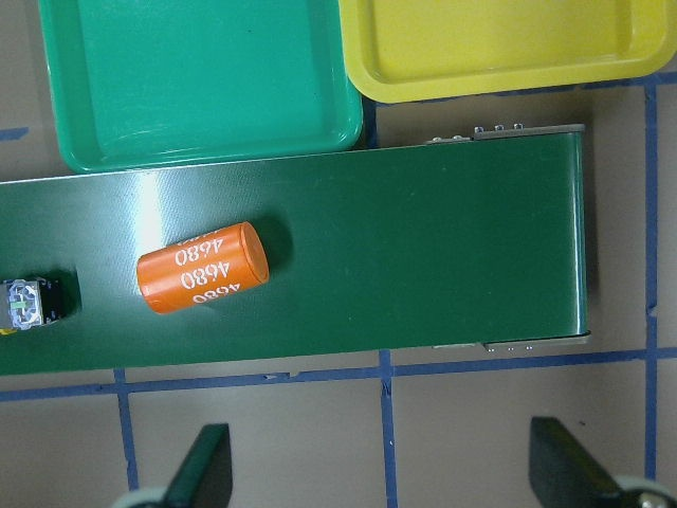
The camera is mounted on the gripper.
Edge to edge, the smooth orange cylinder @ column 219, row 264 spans 4.6 cm.
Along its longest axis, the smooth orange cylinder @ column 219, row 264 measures 9.0 cm.
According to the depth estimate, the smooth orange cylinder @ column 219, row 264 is 33.8 cm from the camera.
